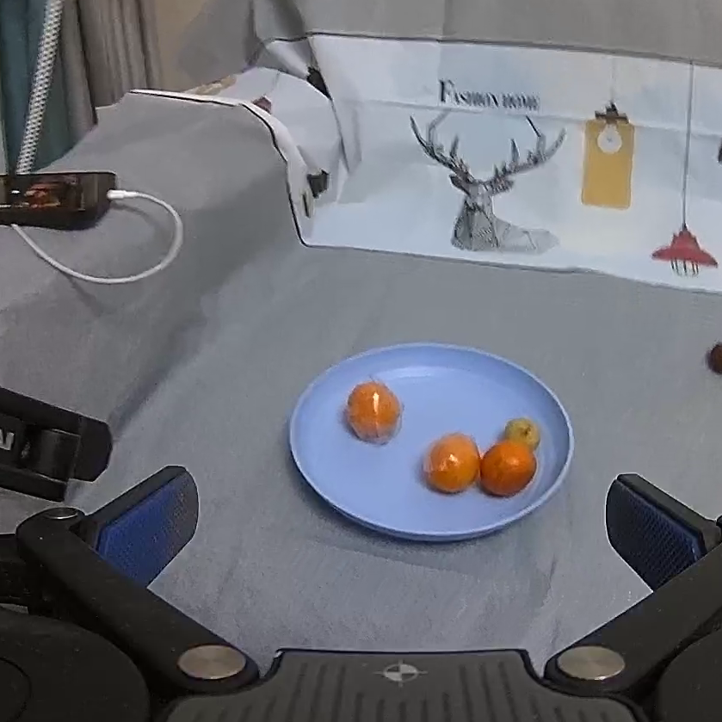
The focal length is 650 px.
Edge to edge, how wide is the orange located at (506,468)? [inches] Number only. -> 1.4
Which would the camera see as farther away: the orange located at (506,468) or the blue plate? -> blue plate
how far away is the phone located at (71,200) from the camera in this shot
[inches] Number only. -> 17.2
